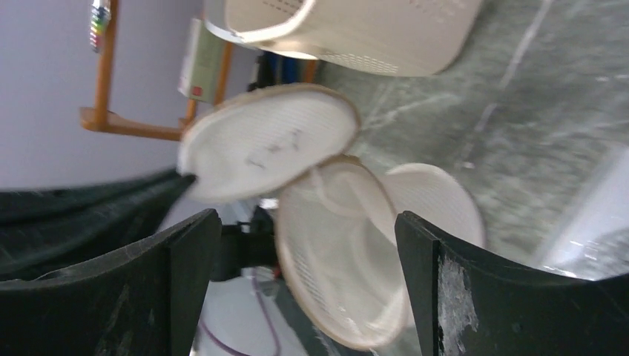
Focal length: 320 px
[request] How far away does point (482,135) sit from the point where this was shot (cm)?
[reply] around 31.4 cm
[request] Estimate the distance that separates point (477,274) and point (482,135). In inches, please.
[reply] around 11.0 in
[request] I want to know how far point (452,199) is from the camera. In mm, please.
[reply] around 333 mm
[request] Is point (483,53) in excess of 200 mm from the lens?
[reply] yes
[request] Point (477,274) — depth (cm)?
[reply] around 7.0 cm
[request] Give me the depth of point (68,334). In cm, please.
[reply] around 5.9 cm
